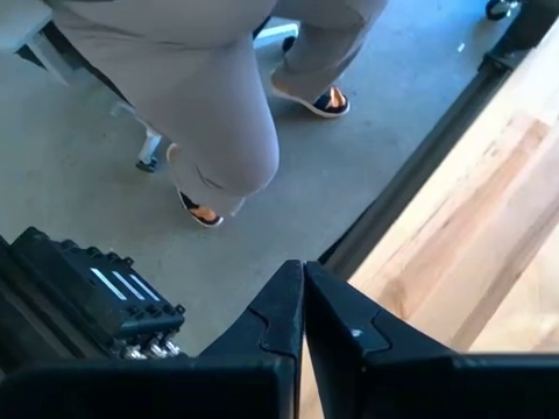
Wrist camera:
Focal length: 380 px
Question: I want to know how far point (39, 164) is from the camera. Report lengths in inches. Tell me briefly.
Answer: Measured from the camera, point (39, 164) is 49.2in away.

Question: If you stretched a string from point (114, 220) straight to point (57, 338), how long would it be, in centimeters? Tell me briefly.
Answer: distance from point (114, 220) to point (57, 338) is roughly 99.3cm

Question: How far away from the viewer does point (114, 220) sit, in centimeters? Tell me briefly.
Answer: Point (114, 220) appears at a camera distance of 118.0cm.

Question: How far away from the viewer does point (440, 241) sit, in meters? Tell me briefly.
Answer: From where the picture was taken, point (440, 241) is about 0.288m away.

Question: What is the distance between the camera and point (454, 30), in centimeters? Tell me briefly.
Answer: The estimated depth of point (454, 30) from the camera is 127.0cm.

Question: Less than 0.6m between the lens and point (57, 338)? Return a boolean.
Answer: true

